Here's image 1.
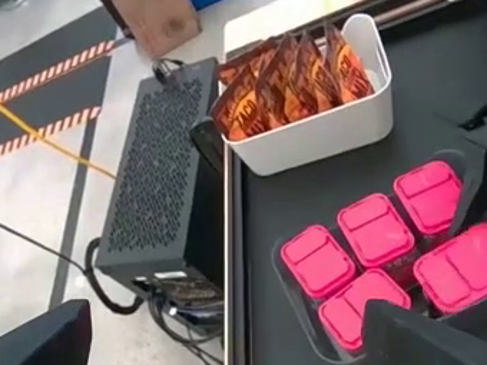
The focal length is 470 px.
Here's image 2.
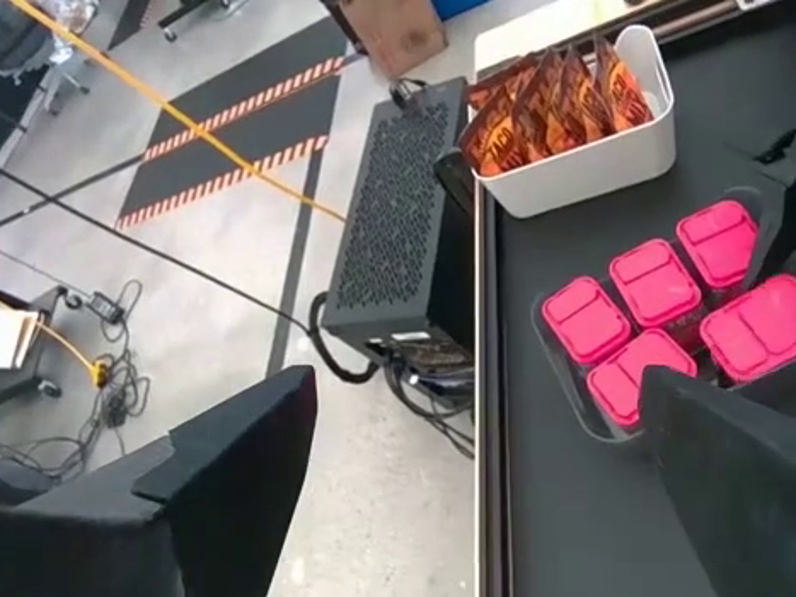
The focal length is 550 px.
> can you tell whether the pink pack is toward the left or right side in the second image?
right
